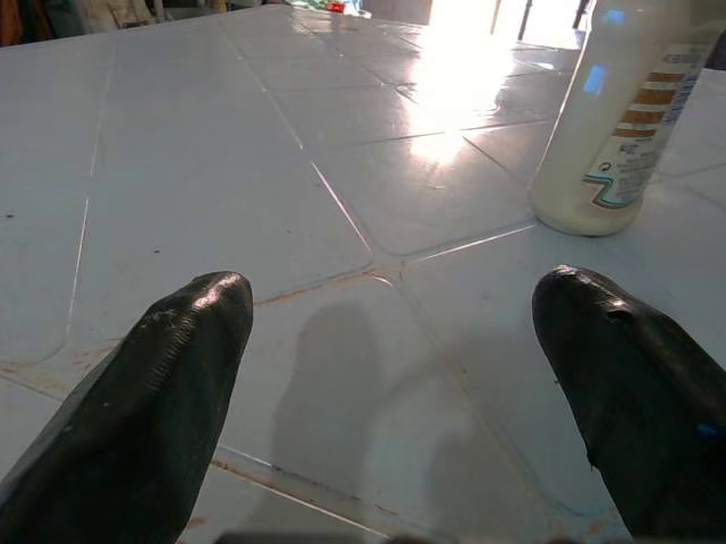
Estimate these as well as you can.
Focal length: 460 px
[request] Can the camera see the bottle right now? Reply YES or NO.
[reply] YES
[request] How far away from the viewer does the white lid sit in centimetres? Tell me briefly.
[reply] No white lid in view, so I can't say.
